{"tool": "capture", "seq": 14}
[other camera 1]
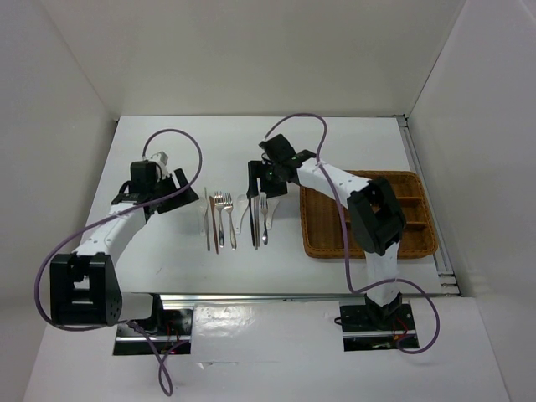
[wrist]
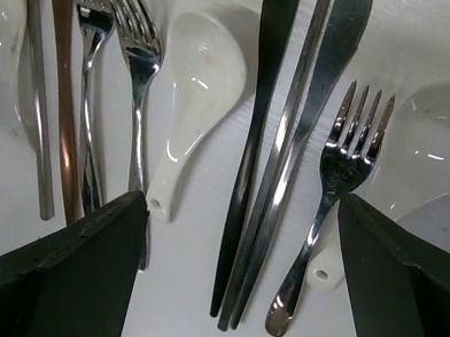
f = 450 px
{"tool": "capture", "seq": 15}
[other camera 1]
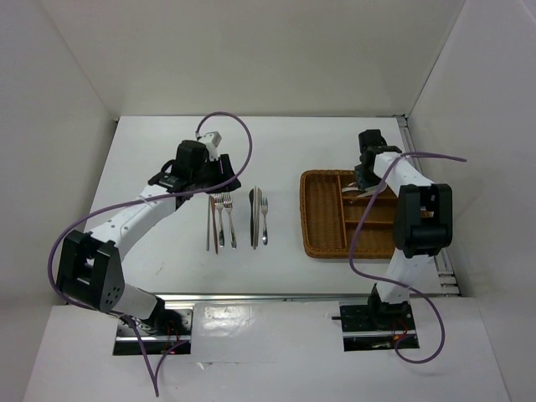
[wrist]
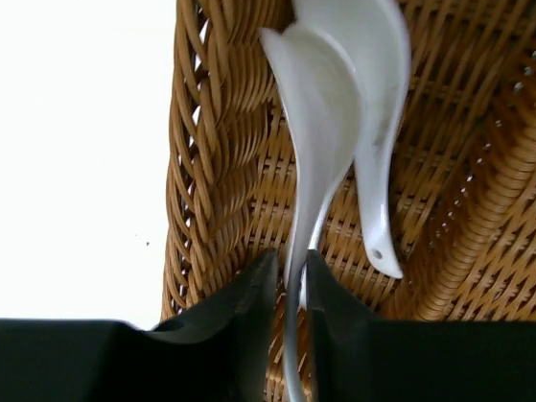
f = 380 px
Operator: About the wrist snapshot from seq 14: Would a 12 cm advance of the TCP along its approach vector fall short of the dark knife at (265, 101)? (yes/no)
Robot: no
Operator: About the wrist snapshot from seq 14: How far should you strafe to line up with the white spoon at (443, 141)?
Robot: right 8.0 cm
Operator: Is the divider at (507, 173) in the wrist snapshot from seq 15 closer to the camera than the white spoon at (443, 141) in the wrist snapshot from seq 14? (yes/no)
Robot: yes
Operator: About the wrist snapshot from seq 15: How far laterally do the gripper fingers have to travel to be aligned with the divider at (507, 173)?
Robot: right 6.1 cm
